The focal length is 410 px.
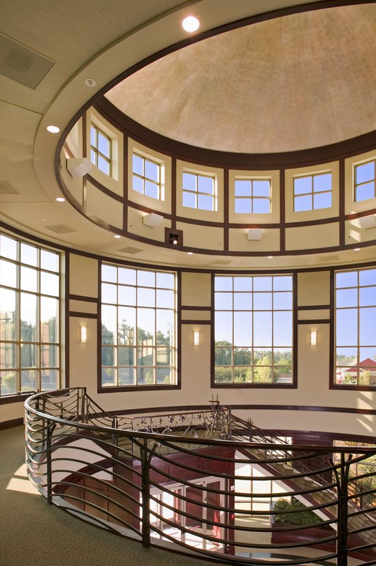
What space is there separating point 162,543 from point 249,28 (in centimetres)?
1007

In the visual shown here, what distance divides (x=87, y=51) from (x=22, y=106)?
1.13m

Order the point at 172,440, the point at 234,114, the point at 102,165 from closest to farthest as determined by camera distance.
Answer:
the point at 172,440 < the point at 102,165 < the point at 234,114

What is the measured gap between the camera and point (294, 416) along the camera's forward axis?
37.5 feet

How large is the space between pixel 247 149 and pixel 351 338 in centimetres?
593

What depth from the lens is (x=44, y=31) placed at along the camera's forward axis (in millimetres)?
3391

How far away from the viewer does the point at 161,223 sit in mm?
10484

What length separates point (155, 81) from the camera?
9844 millimetres

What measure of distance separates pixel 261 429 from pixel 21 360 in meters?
6.62

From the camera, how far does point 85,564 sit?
9.11 ft

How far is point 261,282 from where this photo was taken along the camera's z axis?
40.2ft

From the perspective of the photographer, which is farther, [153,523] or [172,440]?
[153,523]

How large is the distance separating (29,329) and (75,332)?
1.26m

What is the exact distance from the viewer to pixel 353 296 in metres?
11.4

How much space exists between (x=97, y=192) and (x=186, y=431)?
590 centimetres

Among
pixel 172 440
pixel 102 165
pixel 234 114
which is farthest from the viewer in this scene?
pixel 234 114

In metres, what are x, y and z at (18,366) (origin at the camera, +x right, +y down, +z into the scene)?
(-3.44, 1.68, 8.39)

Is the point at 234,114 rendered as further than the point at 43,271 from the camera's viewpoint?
Yes

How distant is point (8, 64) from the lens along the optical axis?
147 inches

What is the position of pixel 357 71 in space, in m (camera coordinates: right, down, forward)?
(4.04, -5.05, 9.89)

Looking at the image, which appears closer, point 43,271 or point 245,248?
point 43,271

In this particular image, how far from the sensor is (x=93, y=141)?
8.96 m

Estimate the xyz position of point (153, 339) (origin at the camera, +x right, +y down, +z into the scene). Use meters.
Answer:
(-0.95, 1.55, 11.45)
